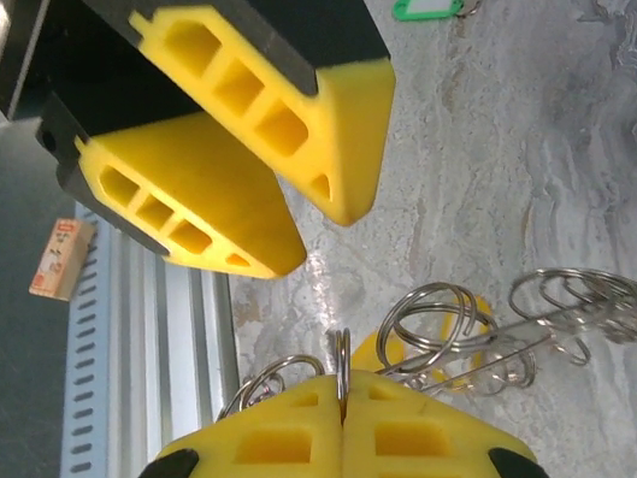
Operator: Tell me how far into the scene the green-tagged key located at column 426, row 5 sits, measured from the camera. Report lengths in cm. Roughly is fine.
Robot: Depth: 31 centimetres.
Operator: Compare the point at column 385, row 264 with the point at column 134, row 66: which one is closer to the camera?
Robot: Looks like the point at column 134, row 66.
Operator: Could you estimate how far the point at column 543, row 270 is from the camera? Report lengths in cm. Roughly is fine.
Robot: Roughly 22 centimetres from the viewpoint.
Operator: How much distance separates the camera from the point at column 186, row 370? Report lengths in cm. Roughly is fine.
Robot: 30 centimetres from the camera.
Operator: camera to the point at column 130, row 449 distance pls
Report lengths in cm. Roughly is fine.
Robot: About 30 centimetres.
Operator: I need the actual distance from the point at column 130, row 449 to the green-tagged key located at column 426, row 5, not the on-screen one. Report lengths in cm. Roughly is fine.
Robot: approx 34 centimetres
Operator: How far off is the point at column 488, row 54 from whoever took this picture? Report lengths in cm. Roughly is fine.
Robot: Roughly 28 centimetres.
Operator: Find the distance between the point at column 379, row 195 and the camera. Report lengths in cm. Roughly is fine.
Robot: I'd say 28 centimetres.
